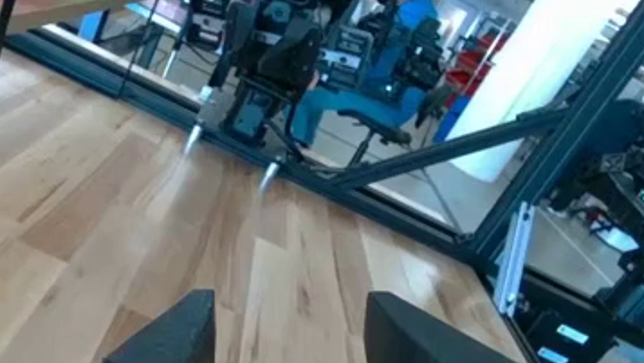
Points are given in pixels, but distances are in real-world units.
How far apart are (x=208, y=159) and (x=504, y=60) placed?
3344 mm

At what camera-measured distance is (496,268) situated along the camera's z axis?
0.815 meters

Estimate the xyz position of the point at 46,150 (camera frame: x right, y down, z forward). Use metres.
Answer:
(-0.248, -0.028, 0.501)

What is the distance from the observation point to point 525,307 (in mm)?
839

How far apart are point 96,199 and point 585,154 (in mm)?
629

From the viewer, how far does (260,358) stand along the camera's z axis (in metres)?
0.397

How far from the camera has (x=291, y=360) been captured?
413mm

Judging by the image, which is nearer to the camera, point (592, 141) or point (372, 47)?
point (372, 47)

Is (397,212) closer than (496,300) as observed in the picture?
No

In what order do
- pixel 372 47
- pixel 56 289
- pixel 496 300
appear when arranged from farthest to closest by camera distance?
pixel 496 300 > pixel 372 47 > pixel 56 289

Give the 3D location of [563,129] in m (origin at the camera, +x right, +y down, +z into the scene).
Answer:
(0.293, -0.063, 0.764)

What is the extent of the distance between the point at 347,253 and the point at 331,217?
82 millimetres

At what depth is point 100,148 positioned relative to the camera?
1.843 feet

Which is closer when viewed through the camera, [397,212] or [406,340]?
[406,340]

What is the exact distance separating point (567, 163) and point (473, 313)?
0.240 meters

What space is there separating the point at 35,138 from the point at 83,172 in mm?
61

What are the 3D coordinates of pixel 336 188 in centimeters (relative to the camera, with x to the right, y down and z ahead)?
(1.7, 1.0, 77.8)

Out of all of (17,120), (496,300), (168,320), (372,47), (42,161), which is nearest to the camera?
(168,320)

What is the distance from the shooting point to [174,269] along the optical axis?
0.439 metres

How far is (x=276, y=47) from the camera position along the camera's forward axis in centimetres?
68.6

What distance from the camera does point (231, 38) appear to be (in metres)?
0.676

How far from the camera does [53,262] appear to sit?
0.371 metres

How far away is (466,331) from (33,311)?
0.446 metres
